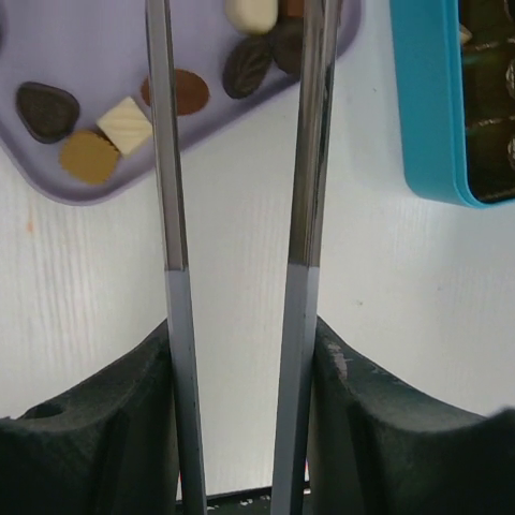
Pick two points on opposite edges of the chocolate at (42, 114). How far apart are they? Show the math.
Physical size: about 2.8 cm
Edges: (33, 135), (55, 87)
Size in the image = sqrt((55 - 33)^2 + (135 - 87)^2) = 53 px
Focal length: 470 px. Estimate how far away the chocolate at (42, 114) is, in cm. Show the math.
Distance = focal length * physical size / size in the image = 470 * 2.8 / 53 = 24.8 cm
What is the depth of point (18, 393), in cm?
28.8
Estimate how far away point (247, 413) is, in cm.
33.0
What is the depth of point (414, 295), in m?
0.341
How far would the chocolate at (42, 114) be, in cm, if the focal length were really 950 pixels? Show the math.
Distance = focal length * physical size / size in the image = 950 * 2.8 / 53 = 50.2 cm
